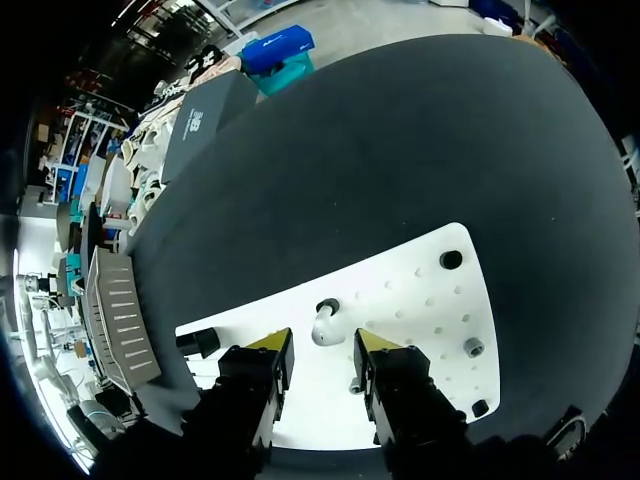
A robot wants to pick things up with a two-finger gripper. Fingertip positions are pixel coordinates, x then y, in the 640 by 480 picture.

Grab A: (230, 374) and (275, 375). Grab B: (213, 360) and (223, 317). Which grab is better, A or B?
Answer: B

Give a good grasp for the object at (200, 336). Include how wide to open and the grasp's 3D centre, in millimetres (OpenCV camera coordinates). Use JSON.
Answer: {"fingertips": [[199, 306], [238, 369]], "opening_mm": 67, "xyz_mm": [-94, 76, 156]}

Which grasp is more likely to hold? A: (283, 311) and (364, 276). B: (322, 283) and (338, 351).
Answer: B

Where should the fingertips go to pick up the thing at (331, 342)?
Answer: [[305, 324], [358, 313]]

